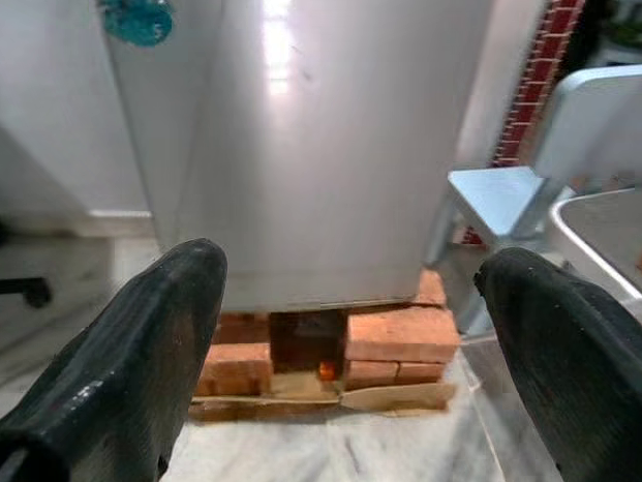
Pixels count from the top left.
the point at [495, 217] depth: 880 mm
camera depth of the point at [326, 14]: 466 mm
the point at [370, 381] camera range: 829 mm
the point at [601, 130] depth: 665 mm
